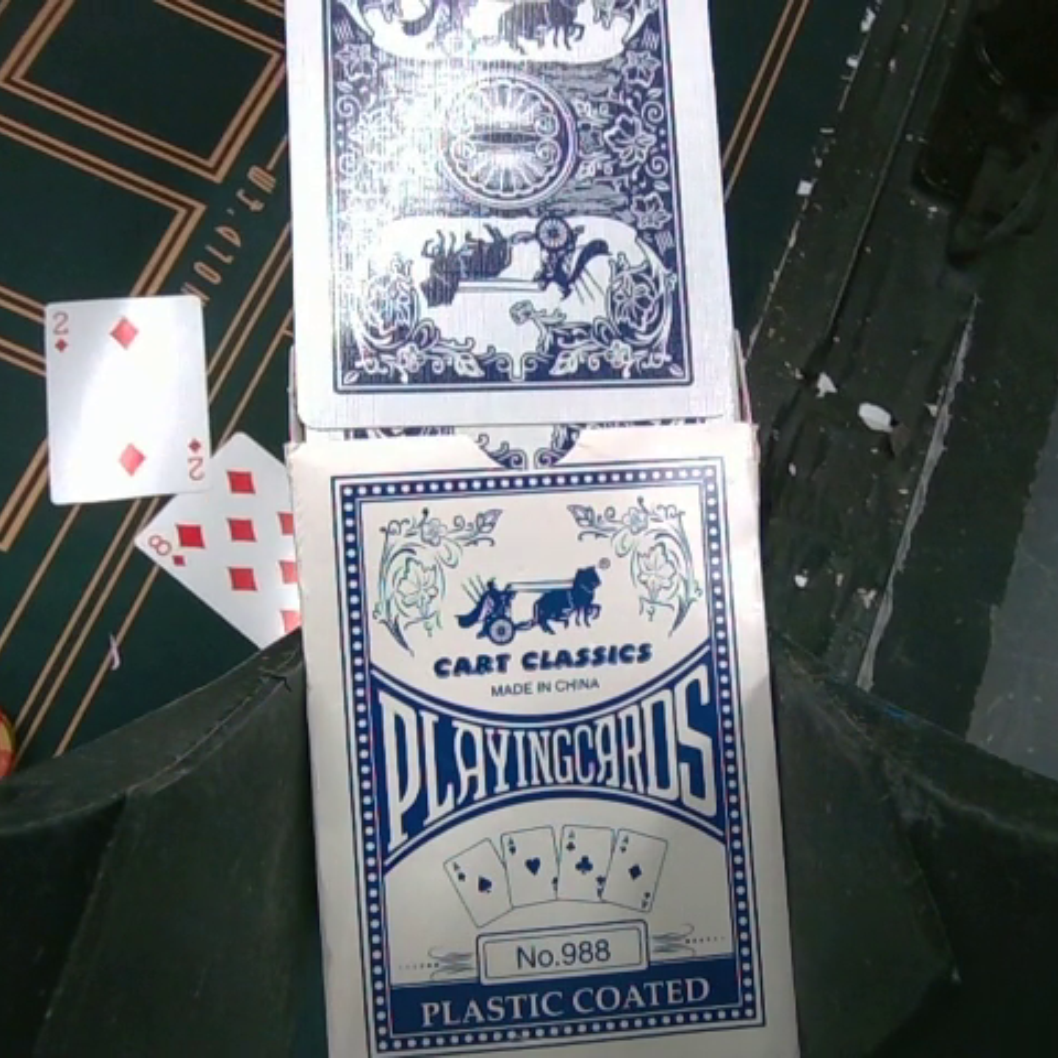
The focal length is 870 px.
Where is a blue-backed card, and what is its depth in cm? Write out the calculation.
Position in the image: (510, 177)
Edges: (295, 215), (720, 203)
Size in the image = sqrt((720 - 295)^2 + (215 - 203)^2) = 425 px
True size ≈ 6.3 cm
Distance = focal length * true size / size in the image = 870 * 6.3 / 425 = 12.9 cm
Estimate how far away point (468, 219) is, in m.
0.13
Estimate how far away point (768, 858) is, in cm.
3.2
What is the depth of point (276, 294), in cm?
37.9
